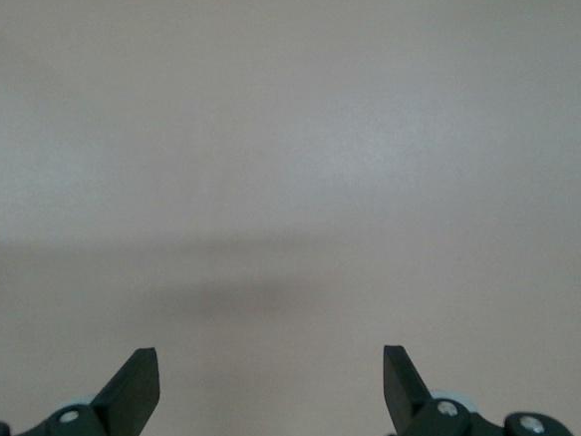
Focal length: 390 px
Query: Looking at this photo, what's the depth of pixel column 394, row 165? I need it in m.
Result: 0.583 m
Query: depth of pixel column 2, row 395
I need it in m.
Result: 0.657 m
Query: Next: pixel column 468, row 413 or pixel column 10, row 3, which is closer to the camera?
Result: pixel column 468, row 413
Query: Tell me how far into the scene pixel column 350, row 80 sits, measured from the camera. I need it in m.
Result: 0.577 m
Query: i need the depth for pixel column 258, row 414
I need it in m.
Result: 0.630 m
